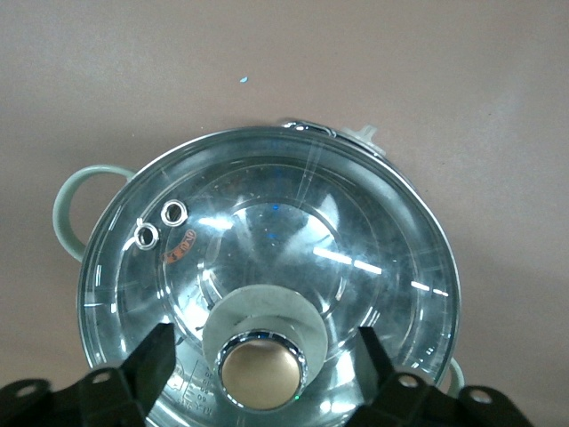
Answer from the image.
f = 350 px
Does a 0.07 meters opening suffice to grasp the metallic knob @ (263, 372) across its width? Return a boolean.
True
